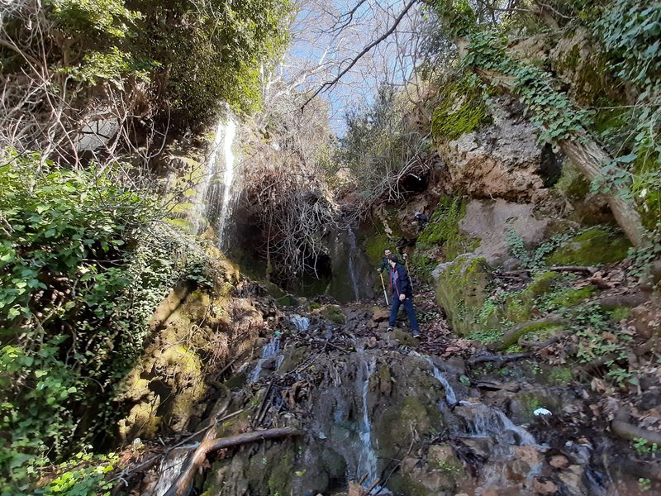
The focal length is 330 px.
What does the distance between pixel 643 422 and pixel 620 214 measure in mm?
3089

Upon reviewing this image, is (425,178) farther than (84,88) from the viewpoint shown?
Yes

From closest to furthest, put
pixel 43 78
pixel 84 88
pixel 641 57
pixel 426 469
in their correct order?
pixel 426 469, pixel 641 57, pixel 43 78, pixel 84 88

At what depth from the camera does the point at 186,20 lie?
24.3 ft

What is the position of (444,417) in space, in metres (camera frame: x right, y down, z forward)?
(1.53, 2.27, 4.36)

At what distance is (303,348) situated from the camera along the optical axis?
627 centimetres

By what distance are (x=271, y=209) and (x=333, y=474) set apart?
8687mm

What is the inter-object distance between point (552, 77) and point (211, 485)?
8185mm

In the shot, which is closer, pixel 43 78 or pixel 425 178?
pixel 43 78

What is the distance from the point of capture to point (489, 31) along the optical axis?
21.8 ft

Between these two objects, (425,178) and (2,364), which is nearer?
(2,364)

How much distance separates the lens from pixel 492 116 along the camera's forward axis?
8711 mm

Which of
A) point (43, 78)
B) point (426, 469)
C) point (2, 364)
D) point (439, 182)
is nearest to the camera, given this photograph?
point (2, 364)

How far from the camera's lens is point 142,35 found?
6.86 m

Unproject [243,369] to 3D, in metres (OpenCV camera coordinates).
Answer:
(-1.63, 2.28, 6.09)

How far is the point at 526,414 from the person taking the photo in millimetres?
4121

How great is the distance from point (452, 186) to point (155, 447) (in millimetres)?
9508

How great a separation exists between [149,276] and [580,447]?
6003 mm

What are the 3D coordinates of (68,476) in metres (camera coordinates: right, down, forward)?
(-2.43, 2.12, 3.03)

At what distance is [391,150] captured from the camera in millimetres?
11320

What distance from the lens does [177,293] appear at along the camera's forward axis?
226 inches

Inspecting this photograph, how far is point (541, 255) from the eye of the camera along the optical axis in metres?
6.90

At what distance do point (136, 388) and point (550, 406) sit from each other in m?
5.69
